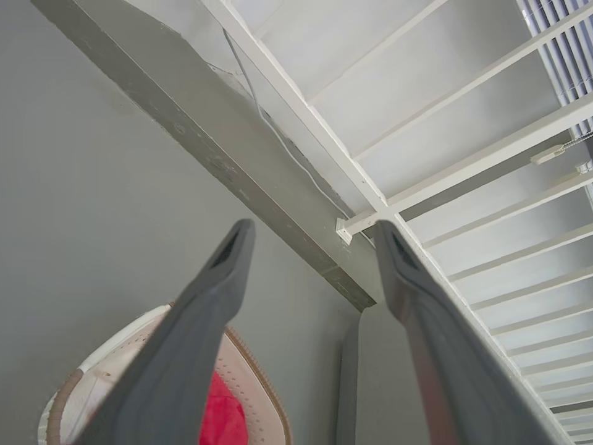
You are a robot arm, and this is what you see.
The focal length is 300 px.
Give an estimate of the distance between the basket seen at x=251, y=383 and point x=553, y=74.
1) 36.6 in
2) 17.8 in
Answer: 1)
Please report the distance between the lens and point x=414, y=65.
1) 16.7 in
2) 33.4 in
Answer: 2)
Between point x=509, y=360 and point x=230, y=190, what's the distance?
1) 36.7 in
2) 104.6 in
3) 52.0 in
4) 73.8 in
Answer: 3)
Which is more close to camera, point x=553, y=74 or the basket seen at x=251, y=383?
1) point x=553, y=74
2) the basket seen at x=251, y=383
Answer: 2)
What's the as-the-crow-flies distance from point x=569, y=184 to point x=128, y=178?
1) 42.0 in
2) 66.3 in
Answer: 1)
